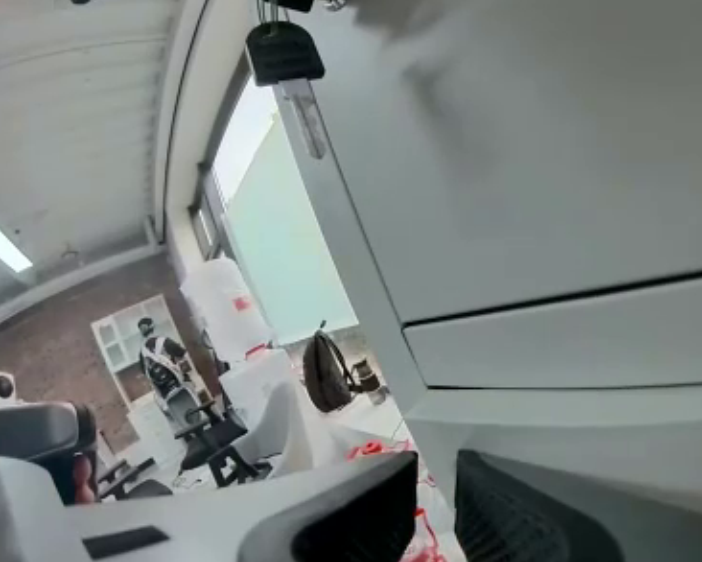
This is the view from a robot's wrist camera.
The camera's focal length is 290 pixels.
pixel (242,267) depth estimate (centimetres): 266.5
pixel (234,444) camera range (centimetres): 106.4
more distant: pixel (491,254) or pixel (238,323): pixel (238,323)
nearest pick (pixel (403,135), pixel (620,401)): pixel (620,401)
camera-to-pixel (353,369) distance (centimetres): 150.3
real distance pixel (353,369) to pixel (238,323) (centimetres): 60.9
